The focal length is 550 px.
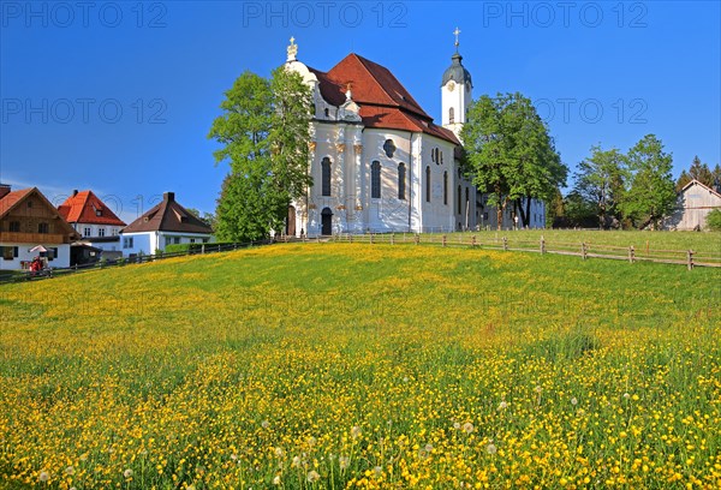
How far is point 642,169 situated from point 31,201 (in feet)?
240

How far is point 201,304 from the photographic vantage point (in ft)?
88.3

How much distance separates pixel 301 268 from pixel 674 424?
93.8 ft

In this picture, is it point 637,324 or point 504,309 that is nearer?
point 637,324

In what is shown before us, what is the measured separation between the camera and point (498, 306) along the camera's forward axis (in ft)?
76.3

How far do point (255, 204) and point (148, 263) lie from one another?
1039 cm

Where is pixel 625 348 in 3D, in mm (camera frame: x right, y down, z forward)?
(5385, 2113, 11109)

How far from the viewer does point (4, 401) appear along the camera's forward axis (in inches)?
399

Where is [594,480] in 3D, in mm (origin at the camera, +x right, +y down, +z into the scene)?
(2479, 2504, 5797)

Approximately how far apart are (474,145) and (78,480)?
221ft

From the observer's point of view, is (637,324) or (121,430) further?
(637,324)

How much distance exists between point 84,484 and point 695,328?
42.7 feet

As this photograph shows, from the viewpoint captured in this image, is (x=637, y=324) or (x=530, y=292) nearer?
(x=637, y=324)

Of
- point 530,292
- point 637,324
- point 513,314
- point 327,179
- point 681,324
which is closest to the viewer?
point 681,324

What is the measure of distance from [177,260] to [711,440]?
43.1 meters

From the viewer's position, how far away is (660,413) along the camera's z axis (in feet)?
22.7

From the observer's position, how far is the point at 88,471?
6.96 metres

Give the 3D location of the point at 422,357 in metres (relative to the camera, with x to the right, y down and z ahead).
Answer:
(1.36, 2.46, 11.99)

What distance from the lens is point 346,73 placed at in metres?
63.9

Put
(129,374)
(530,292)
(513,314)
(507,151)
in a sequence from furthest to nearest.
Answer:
1. (507,151)
2. (530,292)
3. (513,314)
4. (129,374)

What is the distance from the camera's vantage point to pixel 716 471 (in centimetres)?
559

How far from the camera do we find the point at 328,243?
154ft

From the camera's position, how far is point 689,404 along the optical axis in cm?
779
